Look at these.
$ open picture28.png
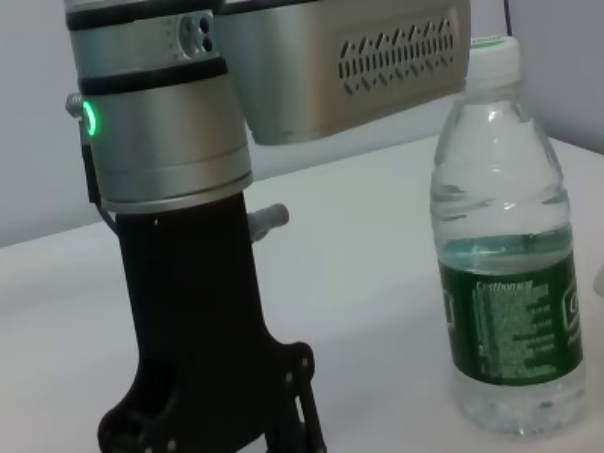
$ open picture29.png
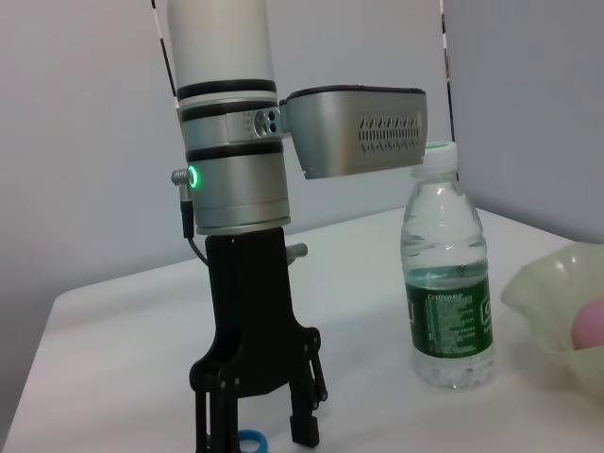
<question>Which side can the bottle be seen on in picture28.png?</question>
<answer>right</answer>
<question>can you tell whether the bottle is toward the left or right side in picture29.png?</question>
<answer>right</answer>
